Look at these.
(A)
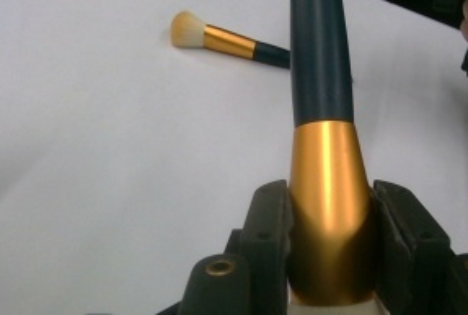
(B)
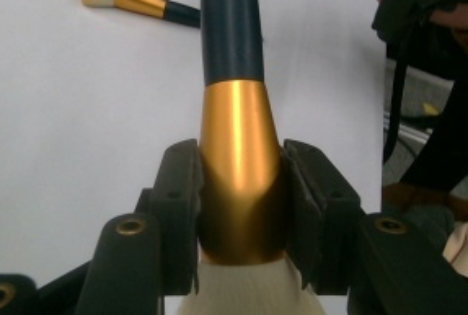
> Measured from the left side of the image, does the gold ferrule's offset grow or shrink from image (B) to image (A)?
grow
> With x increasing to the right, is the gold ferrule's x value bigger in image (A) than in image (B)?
yes
